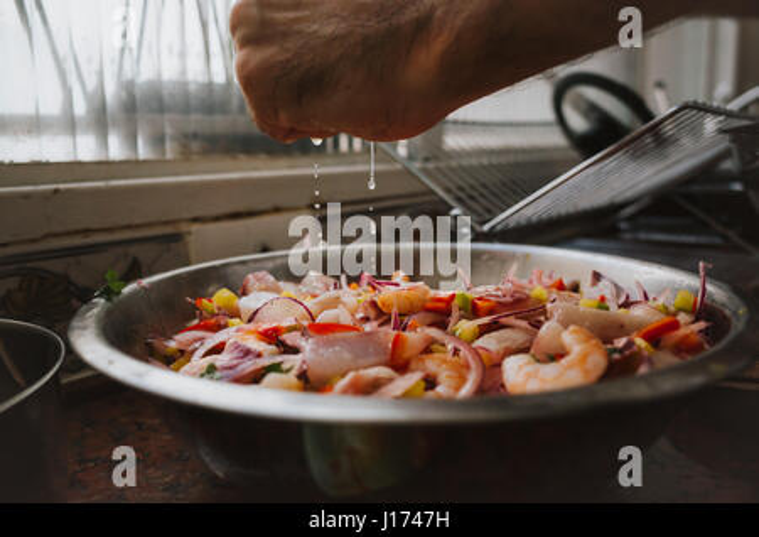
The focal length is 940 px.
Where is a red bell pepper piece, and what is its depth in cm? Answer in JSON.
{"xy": [331, 328], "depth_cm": 56.2}
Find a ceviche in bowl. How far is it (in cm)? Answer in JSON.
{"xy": [434, 333], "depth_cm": 54.9}
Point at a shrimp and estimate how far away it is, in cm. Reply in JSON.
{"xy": [562, 370], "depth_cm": 46.6}
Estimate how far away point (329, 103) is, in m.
0.549
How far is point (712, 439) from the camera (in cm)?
56.9
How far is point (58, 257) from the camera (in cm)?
66.9
